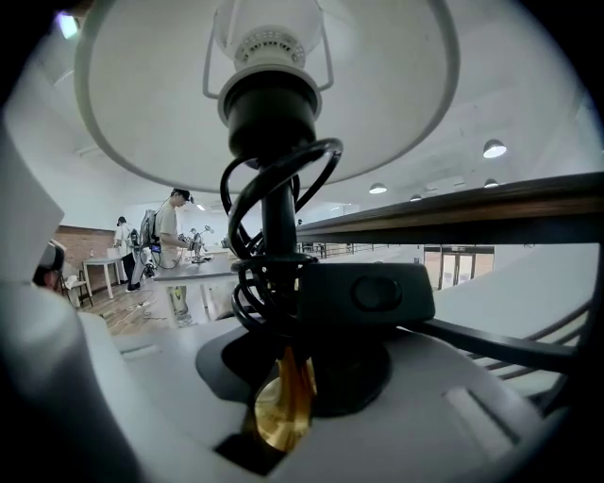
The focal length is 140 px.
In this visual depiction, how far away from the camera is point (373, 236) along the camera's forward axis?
0.989ft

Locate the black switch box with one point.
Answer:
[362,292]
